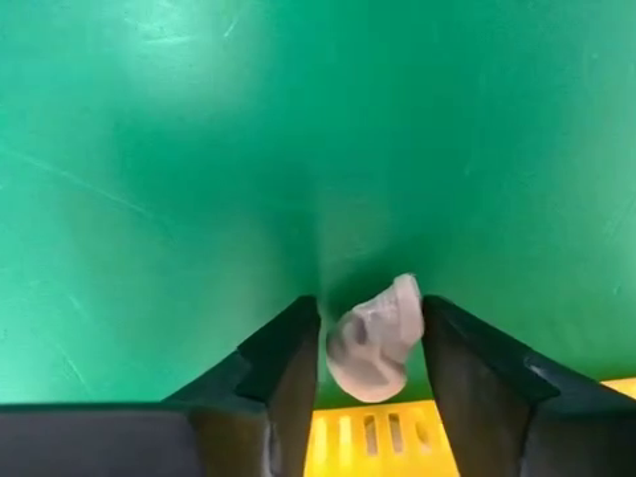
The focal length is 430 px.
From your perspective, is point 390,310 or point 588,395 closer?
point 588,395

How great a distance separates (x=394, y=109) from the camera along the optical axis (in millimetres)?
85

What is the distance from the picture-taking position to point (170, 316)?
0.108 meters

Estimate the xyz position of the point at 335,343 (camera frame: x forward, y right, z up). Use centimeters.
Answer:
(10.0, 0.4, -2.4)

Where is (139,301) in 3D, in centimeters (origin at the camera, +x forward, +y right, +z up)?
(10.6, -4.4, -1.5)

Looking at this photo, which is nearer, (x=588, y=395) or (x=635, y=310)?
(x=588, y=395)

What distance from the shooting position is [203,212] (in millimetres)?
96

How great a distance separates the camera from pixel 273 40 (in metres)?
0.080

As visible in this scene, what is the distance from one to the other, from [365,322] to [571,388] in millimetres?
44

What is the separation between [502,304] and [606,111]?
5.0 cm

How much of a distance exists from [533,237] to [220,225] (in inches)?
2.87

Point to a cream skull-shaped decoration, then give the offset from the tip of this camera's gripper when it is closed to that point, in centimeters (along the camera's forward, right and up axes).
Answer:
(374, 341), offset (-1.3, 0.0, -0.3)

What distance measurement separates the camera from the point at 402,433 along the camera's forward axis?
0.359ft

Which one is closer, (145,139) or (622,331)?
(145,139)

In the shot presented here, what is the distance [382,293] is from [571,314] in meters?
0.054

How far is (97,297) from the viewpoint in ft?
0.346

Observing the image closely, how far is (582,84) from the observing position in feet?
0.274

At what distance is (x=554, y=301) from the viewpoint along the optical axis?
0.357ft
